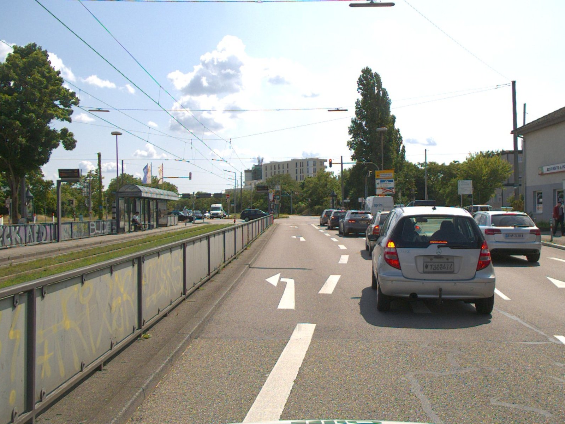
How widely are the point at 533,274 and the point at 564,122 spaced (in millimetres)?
25158

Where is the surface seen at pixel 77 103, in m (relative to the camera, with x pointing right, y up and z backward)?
(-16.50, 8.32, -46.54)

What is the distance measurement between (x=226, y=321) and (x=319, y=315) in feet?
4.50

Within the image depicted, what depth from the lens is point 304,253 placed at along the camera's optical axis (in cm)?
2027

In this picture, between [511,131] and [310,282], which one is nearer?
[310,282]

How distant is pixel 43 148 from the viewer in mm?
44757

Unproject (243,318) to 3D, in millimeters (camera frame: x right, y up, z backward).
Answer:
(-553, -1427, -8060)

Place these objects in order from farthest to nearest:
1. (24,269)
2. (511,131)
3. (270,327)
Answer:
(511,131) > (24,269) > (270,327)

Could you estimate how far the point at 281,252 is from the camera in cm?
2034

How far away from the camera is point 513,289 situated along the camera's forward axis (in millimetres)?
11082

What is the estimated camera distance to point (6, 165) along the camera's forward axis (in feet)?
143

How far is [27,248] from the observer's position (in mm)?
24185

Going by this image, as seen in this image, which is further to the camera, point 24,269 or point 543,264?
point 24,269

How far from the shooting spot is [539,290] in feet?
35.9

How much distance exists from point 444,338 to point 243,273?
6602mm

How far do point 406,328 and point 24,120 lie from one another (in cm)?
3897

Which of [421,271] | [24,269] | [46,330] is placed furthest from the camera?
[24,269]

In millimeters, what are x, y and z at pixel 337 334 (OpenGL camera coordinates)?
(695, -1469, -7152)

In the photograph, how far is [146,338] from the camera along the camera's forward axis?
20.9 ft

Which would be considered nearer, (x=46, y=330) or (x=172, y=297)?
(x=46, y=330)

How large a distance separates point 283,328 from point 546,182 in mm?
35045

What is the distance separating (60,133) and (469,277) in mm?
41338

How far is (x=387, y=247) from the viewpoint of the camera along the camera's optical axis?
8.35 meters
